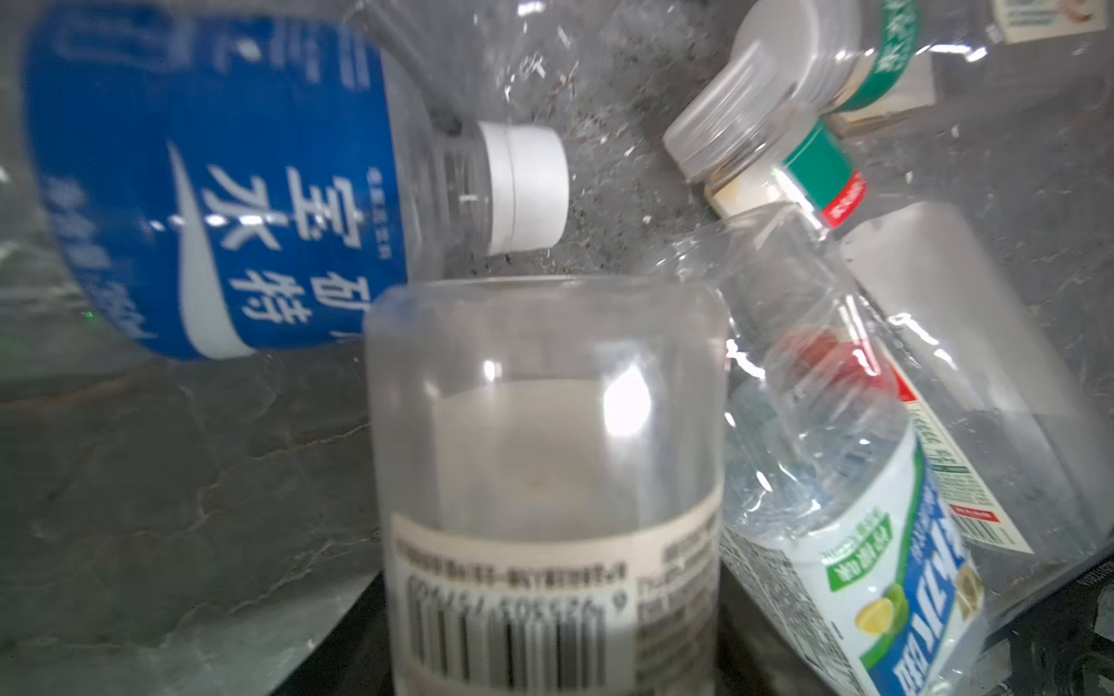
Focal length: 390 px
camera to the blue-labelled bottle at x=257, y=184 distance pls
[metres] Around 0.061 metres.
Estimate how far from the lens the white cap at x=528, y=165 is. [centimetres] About 9.5 centimetres from the camera.
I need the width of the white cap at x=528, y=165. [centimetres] About 1.9 centimetres across.
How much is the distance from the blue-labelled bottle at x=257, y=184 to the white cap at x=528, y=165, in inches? Best guess: 2.2 inches.
